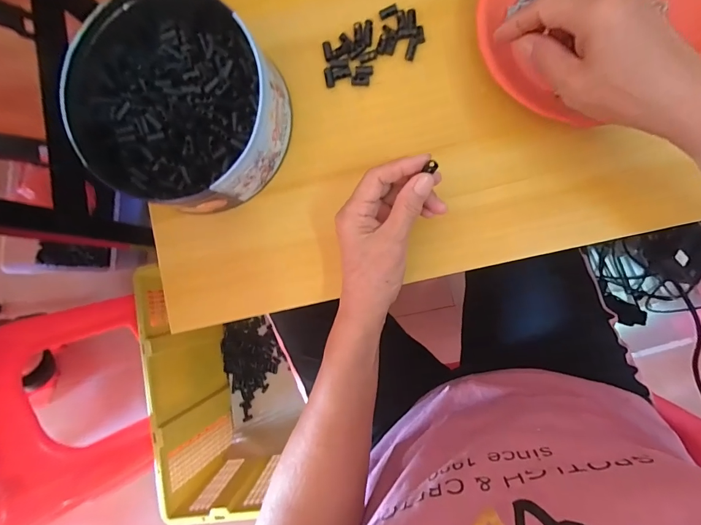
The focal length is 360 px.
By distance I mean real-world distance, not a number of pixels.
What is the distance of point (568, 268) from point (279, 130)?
0.372 metres

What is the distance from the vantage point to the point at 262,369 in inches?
35.38

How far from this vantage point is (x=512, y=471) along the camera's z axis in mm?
224

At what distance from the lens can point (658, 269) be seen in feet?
1.875

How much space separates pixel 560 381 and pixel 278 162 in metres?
0.362

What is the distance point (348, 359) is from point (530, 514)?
0.162 m

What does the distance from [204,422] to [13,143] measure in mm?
625

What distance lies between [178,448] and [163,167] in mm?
605

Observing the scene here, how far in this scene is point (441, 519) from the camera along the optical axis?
202 mm

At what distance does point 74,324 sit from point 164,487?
34.7 centimetres

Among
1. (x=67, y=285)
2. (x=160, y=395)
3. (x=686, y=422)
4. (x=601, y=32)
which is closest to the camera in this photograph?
(x=601, y=32)

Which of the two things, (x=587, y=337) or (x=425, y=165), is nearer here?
(x=425, y=165)

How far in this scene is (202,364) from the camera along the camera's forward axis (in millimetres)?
832

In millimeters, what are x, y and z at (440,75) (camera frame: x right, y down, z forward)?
(88, -183, 348)

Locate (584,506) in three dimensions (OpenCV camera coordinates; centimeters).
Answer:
(11.6, 12.0, 18.3)

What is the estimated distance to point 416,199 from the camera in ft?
0.951

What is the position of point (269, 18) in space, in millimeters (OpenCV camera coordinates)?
(-82, -250, 362)

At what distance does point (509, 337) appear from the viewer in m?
0.458

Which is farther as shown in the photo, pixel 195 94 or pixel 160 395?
pixel 160 395

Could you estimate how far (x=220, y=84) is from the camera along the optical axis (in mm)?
346

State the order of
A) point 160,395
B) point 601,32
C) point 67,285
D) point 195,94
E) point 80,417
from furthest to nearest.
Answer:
point 67,285, point 80,417, point 160,395, point 195,94, point 601,32

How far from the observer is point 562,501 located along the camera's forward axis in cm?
18.9

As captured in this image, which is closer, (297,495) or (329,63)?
(297,495)
